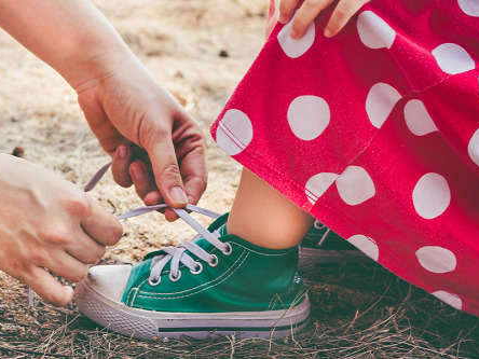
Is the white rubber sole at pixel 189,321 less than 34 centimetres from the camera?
No.
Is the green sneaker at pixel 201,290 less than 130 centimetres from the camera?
Yes.
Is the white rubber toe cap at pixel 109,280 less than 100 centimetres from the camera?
Yes.
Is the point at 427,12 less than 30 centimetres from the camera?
No.
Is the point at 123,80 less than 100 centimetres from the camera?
Yes.
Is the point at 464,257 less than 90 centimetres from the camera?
Yes.
